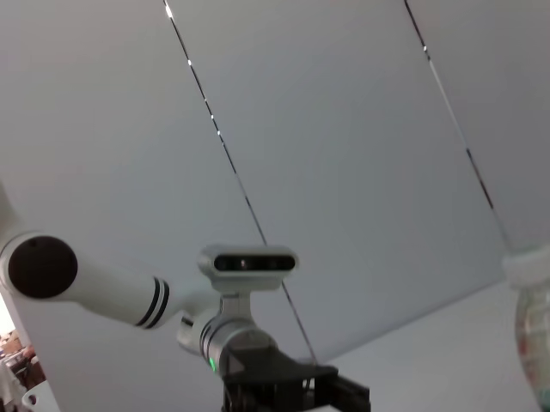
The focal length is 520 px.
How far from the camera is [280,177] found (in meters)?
0.911

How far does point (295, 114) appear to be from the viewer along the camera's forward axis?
91.6 cm

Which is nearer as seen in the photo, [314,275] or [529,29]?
[529,29]

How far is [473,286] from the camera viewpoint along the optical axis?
0.941 m

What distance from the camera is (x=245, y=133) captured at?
90.6 cm

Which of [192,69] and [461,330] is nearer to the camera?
[461,330]

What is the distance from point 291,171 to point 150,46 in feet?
1.039

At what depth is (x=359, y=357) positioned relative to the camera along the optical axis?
83.9 cm

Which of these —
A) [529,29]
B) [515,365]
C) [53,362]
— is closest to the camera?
[515,365]

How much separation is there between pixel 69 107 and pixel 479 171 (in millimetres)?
716

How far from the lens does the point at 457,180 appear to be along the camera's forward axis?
3.098 feet

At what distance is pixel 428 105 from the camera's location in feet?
3.095

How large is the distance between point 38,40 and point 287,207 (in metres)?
0.494

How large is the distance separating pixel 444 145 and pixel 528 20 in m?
0.284

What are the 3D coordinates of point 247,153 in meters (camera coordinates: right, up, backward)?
(-0.057, 0.094, -0.905)

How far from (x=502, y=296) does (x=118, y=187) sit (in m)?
0.657

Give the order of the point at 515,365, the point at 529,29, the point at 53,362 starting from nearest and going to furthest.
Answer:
the point at 515,365, the point at 529,29, the point at 53,362

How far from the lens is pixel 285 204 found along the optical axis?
2.988 ft

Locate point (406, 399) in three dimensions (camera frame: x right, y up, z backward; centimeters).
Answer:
(15.0, -22.9, -62.5)

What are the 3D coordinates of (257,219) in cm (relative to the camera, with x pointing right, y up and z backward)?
(-4.1, -2.1, -90.5)

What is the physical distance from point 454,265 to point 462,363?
0.302m

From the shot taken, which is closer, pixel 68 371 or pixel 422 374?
pixel 422 374

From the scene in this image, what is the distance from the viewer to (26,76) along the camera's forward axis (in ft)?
2.805
